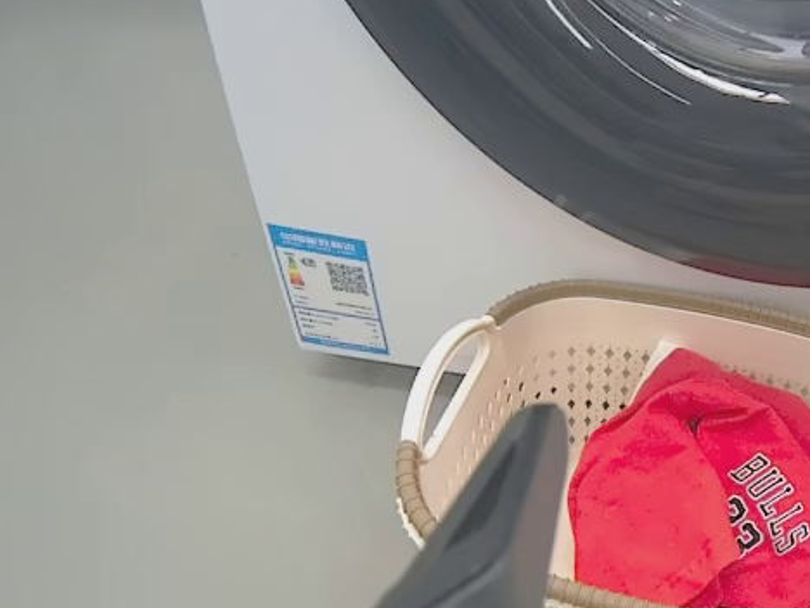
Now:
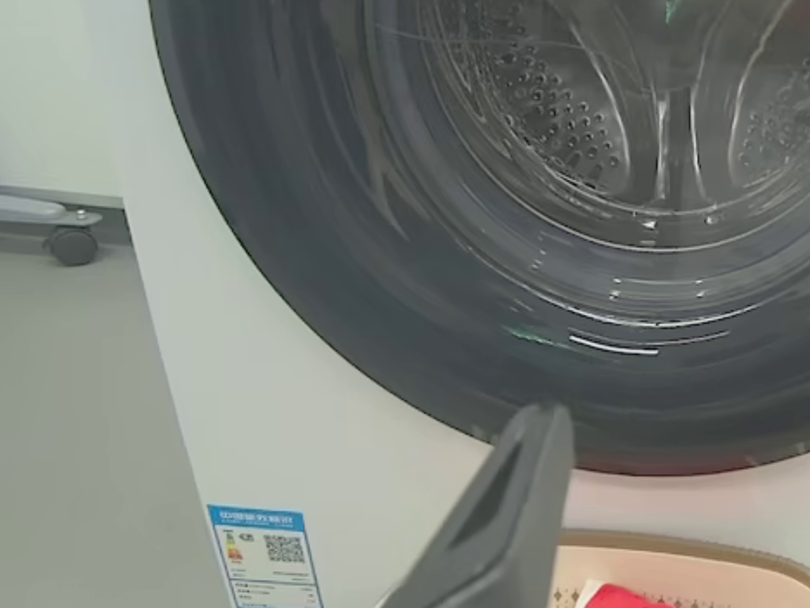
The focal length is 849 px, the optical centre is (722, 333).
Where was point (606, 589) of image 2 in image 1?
[679, 353]
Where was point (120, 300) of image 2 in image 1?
[182, 21]
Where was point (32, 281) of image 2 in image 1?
out of view
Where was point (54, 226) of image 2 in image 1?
out of view
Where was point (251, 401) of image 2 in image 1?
[310, 109]
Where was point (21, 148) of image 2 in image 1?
out of view
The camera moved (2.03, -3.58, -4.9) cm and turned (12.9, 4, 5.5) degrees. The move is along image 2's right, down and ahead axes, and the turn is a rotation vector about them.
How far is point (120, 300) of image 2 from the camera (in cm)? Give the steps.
Same point in image 1: (182, 21)
Lens distortion: too large to triangulate
Depth by eye ≈ 97.9 cm
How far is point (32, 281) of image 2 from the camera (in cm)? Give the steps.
Same point in image 1: out of view, so can't triangulate
Depth by eye ≈ 99.7 cm
